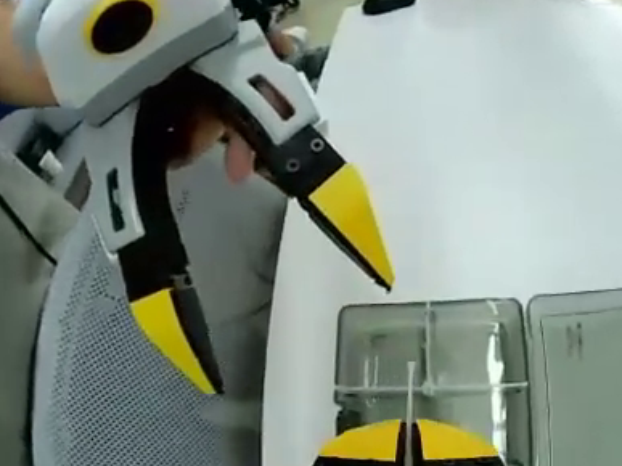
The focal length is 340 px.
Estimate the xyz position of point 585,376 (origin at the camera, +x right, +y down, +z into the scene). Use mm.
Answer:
(163, 86, 142)

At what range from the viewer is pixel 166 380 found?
25.7 cm

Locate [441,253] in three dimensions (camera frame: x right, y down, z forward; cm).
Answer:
(10.2, 1.5, 25.3)

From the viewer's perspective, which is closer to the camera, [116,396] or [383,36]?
[116,396]

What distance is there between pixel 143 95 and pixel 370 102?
0.307 metres

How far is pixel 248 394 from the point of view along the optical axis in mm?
288

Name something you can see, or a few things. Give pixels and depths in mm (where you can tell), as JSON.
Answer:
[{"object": "white table", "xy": [547, 137], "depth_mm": 268}, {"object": "clear plastic compartment box", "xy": [466, 349]}, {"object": "thin clear divider", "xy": [412, 391]}, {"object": "grey mesh chair", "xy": [122, 442]}]

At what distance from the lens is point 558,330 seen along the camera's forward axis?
0.162 m

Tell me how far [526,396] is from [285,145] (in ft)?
0.588

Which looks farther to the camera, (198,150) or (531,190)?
(531,190)

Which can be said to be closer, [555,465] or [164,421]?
[555,465]

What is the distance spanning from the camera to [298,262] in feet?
0.993

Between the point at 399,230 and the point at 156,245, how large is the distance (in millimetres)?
205

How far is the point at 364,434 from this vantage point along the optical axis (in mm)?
86

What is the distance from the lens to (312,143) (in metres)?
0.126

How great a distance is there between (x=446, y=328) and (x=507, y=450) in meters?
0.099

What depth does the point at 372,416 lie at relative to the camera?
0.210m

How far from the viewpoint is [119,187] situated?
0.409 feet
